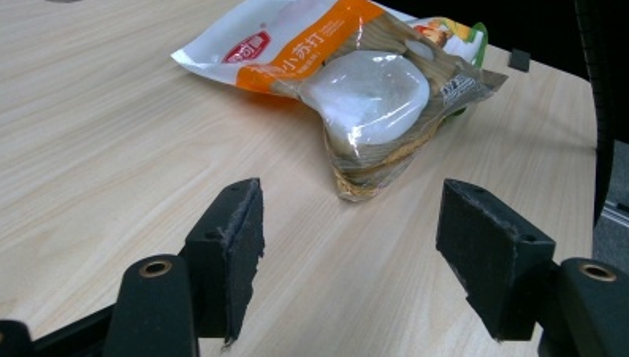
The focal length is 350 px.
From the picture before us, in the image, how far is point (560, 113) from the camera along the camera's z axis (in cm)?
31.1

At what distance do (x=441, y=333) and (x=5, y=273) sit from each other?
0.686 feet

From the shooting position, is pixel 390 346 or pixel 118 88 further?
pixel 118 88

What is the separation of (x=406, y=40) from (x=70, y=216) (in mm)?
250

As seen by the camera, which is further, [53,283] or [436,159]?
[436,159]

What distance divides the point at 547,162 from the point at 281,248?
0.218 meters

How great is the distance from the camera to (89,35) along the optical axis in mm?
309

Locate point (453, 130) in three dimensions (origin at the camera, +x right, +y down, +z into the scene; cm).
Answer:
(11.3, -3.8, 27.6)

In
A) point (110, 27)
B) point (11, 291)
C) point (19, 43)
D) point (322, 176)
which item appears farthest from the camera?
point (110, 27)

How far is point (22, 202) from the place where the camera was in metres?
0.189

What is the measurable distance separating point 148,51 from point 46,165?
0.141 meters

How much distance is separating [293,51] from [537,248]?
0.244 meters

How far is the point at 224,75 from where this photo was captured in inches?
10.44

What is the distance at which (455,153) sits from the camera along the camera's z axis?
0.257 metres

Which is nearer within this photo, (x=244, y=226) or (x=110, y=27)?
(x=244, y=226)

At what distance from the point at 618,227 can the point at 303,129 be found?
1306 mm

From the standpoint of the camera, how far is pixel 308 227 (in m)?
0.198

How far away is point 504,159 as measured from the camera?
0.259 meters

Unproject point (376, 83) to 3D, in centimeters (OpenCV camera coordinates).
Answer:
(4.3, -6.5, 23.7)

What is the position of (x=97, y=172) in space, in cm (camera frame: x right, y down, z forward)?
(-13.1, -0.4, 20.9)

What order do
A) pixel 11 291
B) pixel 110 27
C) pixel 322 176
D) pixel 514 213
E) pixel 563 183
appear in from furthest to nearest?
pixel 110 27 > pixel 563 183 > pixel 322 176 > pixel 11 291 > pixel 514 213

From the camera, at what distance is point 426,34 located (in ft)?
0.927

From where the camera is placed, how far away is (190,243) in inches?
2.75
